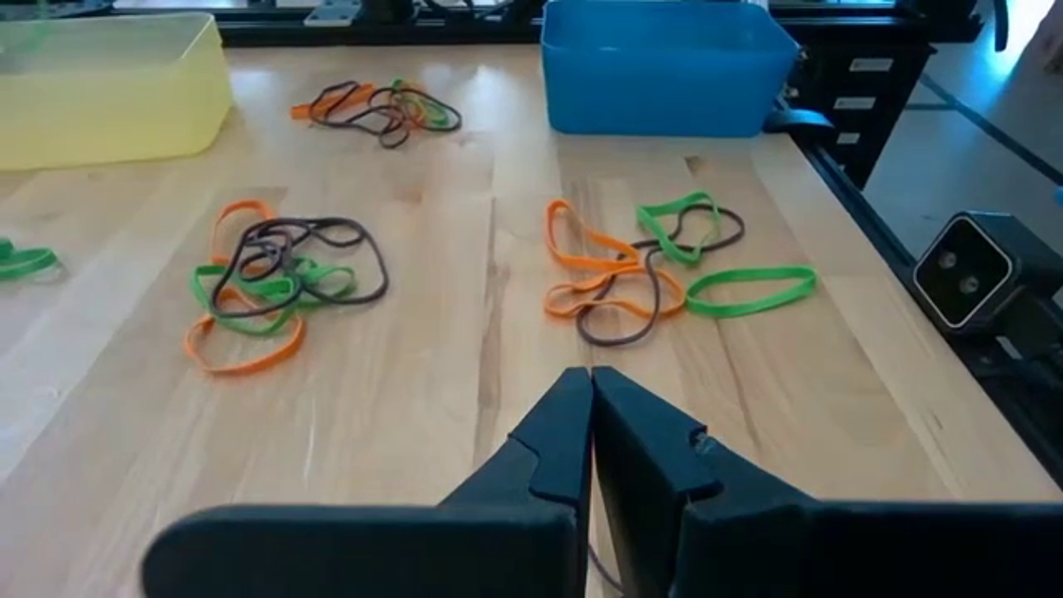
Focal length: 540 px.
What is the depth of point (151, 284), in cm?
29.8
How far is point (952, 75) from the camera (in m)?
2.451
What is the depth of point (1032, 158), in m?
1.923
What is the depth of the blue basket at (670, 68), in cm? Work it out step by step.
Physical size ≈ 17.5 cm
Edge pixels: (543, 65), (789, 71)
Size in pixels = sqrt((789 - 543)^2 + (71 - 65)^2) = 246 px
Depth = focal length * physical size / size in pixels = 540 * 17.5 / 246 = 38.4 cm
